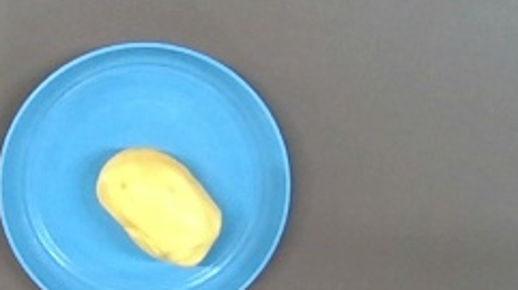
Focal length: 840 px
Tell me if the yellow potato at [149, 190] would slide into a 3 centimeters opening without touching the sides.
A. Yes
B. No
B
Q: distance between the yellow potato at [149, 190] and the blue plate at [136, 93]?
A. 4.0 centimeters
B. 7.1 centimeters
B
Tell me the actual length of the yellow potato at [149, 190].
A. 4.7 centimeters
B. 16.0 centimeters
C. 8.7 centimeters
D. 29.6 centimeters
C
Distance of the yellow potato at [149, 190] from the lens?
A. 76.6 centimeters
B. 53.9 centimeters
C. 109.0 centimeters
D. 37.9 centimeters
B
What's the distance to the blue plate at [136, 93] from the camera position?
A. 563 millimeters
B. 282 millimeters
A
